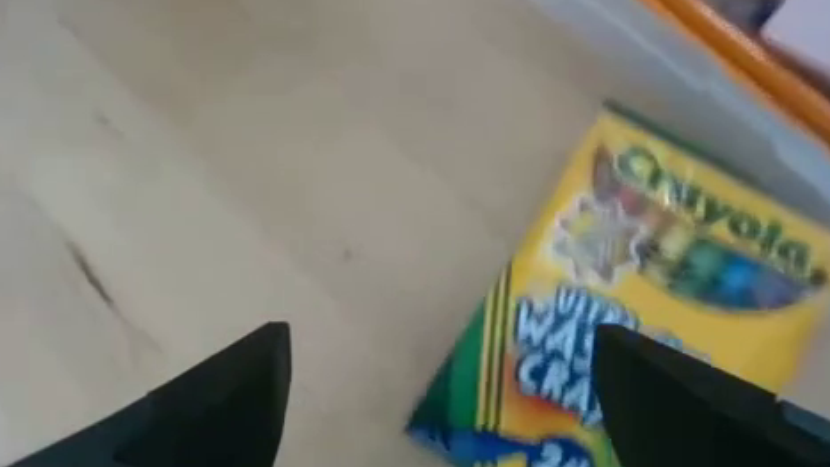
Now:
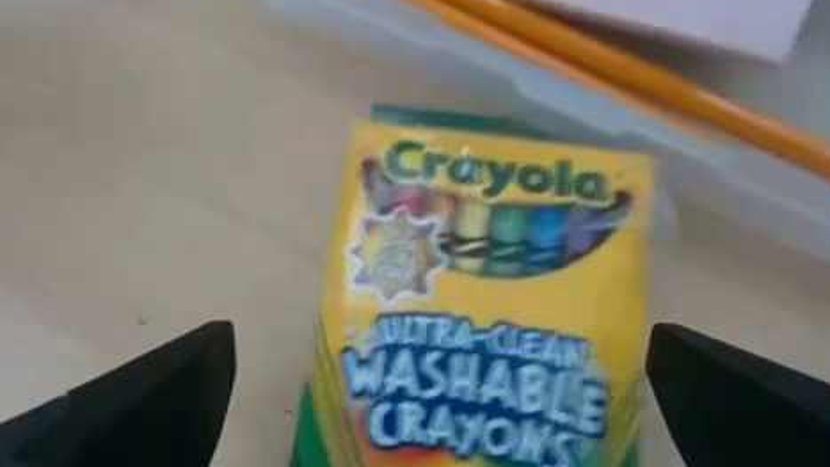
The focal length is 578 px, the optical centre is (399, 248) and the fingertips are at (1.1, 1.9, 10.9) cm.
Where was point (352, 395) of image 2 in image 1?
[515, 337]
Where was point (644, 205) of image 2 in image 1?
out of view
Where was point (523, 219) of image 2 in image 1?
[720, 257]
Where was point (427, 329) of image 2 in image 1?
[598, 312]
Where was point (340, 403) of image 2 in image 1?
[502, 339]
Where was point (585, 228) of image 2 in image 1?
[772, 289]
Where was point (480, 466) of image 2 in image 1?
[597, 440]
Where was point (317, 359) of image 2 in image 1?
[495, 295]
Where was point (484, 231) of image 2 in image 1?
[682, 253]
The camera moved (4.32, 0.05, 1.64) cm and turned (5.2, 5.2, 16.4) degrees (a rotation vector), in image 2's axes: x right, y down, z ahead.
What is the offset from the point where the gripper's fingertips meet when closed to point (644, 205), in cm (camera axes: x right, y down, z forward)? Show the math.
Same point in image 1: out of view, so can't triangulate
Depth ≈ 13.8 cm
Right of the camera = (x - centre x) * depth / focal length = (644 - 399) * 13.8 / 578 = 5.8 cm
Down from the camera = (y - centre y) * depth / focal length = (205 - 248) * 13.8 / 578 = -1.0 cm
Offset = (right, down, depth) - fingertips = (5.8, -1.0, 13.8) - (1.1, 1.9, 10.9) = (4.7, -2.9, 2.9) cm
Between the fingers? no
